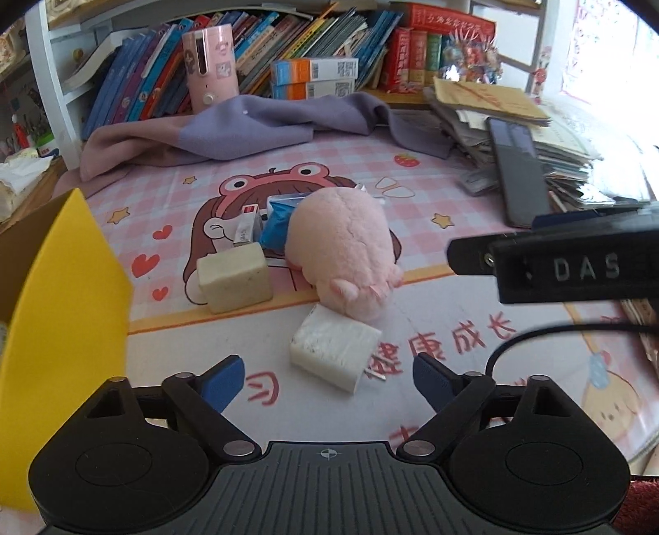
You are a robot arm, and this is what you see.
Question: How far is point column 195, row 401 from me, looking through this camera, in centimeters? Roughly is fine. Reply in plain English.
Answer: Estimated at 8 centimeters.

Question: which of point column 125, row 386 and point column 286, row 422 does the camera see from farther away
Reply in plain English.
Answer: Point column 286, row 422 is the more distant one.

Question: Please tell me the depth of point column 107, row 93 as seen from the camera. [centimeters] Roughly is fine. Reply in plain English.
Answer: Roughly 38 centimeters from the viewpoint.

Question: Give me the depth of point column 482, row 357. [centimeters] Roughly is fine. Reply in plain English.
Answer: About 21 centimeters.

Question: What distance is point column 248, row 180 from the camera at, in centimeters? Roughly is fine. Reply in plain English.
Answer: That's 36 centimeters.

